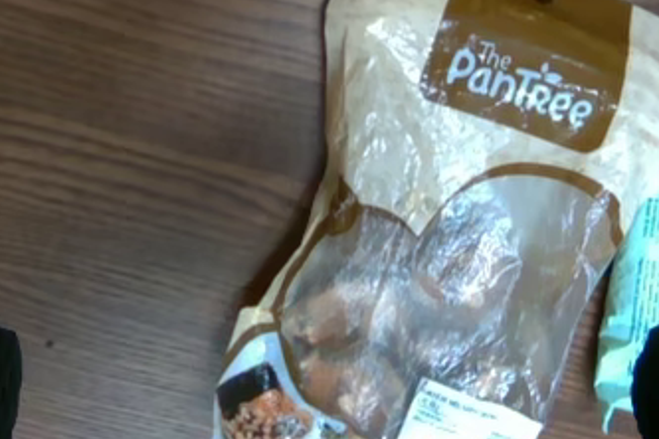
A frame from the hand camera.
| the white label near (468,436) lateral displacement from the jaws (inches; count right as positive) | +2.3 |
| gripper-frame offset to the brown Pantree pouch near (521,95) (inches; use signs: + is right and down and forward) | (+2.9, +0.8, +5.7) |
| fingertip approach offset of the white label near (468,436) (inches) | 4.0 |
